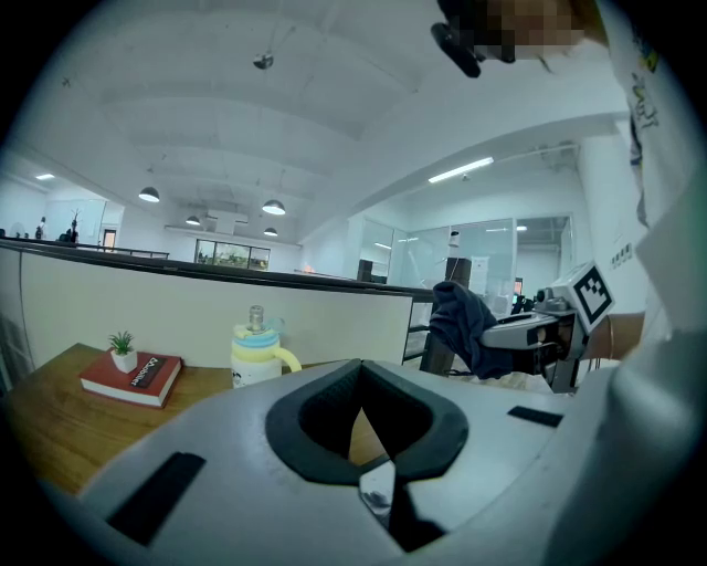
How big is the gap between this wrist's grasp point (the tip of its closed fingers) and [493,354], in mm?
177

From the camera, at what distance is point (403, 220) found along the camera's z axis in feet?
13.507

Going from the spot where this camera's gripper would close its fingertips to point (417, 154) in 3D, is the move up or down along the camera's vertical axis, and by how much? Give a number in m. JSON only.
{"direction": "up", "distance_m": 1.381}

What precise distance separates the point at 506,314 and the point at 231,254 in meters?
6.775

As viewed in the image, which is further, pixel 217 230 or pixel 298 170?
pixel 217 230

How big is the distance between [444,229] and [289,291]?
3739 mm

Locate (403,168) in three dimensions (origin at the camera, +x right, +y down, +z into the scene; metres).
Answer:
(0.531, -1.259, 1.629)

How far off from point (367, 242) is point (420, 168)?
2448mm

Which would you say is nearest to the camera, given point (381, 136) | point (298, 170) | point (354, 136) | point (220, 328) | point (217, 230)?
point (220, 328)

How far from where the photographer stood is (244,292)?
1.316ft

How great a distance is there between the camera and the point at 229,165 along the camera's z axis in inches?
110.62

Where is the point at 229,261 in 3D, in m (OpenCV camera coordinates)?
(-3.901, -0.577, 4.353)

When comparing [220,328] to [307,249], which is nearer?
[220,328]

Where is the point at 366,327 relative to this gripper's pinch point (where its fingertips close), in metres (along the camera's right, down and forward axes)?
(0.029, 0.127, 0.505)

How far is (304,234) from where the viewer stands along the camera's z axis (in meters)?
4.739

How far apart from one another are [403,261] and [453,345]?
4.244 metres

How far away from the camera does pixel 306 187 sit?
13.337ft

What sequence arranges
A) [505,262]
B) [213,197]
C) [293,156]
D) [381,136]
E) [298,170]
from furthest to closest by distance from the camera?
[213,197] → [298,170] → [293,156] → [505,262] → [381,136]

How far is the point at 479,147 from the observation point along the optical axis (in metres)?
0.908

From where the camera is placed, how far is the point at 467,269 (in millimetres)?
1131

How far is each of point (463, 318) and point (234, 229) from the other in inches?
241.83

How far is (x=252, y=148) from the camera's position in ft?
8.334

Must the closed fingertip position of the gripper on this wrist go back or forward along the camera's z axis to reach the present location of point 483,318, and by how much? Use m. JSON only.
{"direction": "forward", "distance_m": 0.068}

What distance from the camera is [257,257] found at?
4650 millimetres

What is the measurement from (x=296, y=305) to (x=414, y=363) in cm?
87.6

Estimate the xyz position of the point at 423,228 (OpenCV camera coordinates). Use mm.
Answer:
(1606, -1246, 3726)

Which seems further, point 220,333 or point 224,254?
point 224,254
